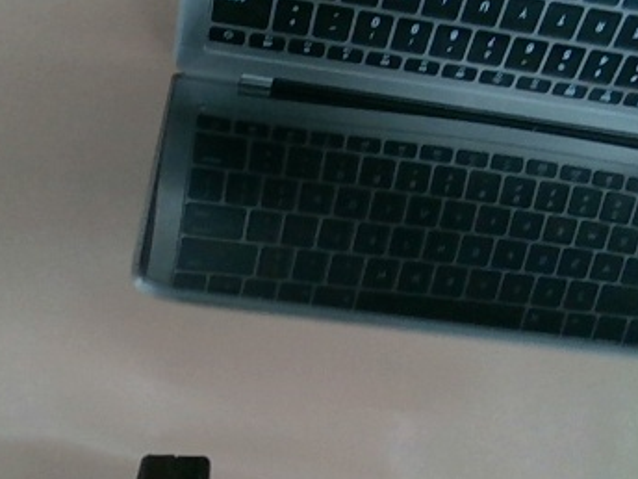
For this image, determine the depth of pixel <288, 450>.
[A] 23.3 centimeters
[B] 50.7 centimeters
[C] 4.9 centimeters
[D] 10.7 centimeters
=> [B] 50.7 centimeters
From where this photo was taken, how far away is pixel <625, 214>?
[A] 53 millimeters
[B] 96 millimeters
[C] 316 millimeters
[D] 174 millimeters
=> [C] 316 millimeters
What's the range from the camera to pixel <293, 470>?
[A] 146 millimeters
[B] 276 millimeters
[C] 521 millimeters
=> [C] 521 millimeters
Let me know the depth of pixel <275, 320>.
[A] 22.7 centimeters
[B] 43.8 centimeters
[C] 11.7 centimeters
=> [B] 43.8 centimeters
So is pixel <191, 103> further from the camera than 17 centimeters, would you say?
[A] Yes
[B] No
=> [A] Yes
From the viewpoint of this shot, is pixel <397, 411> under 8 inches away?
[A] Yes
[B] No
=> [B] No
